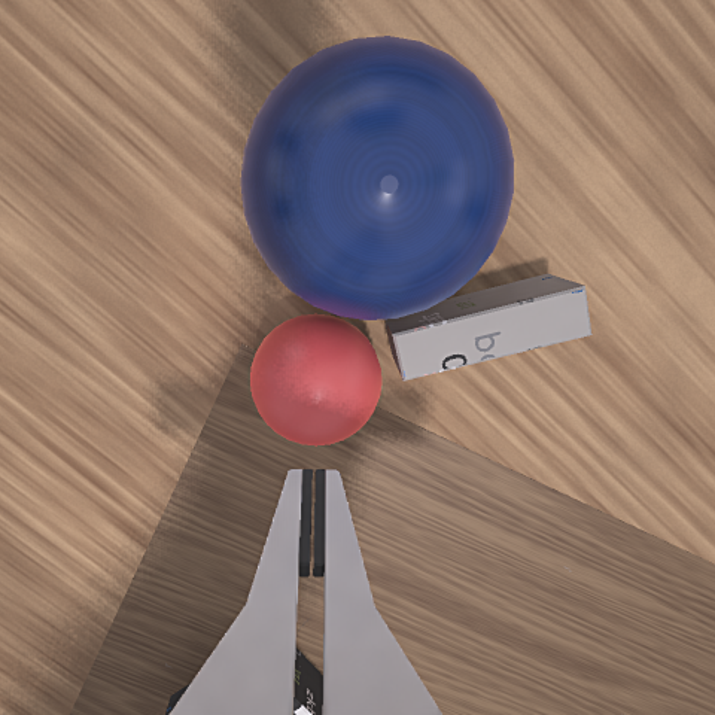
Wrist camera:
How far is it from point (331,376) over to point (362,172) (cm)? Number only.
6.3
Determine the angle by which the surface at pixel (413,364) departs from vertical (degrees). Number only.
90
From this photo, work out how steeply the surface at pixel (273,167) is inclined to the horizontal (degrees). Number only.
48
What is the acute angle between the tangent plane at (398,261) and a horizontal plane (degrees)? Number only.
26
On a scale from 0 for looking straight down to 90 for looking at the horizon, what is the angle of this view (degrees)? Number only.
16
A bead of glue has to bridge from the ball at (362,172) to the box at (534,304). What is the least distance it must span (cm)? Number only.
0.7
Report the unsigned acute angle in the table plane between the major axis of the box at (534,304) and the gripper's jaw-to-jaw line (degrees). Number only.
16
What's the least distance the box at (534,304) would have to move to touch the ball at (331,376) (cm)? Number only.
0.6
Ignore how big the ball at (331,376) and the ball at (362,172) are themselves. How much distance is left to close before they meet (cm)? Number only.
0.6
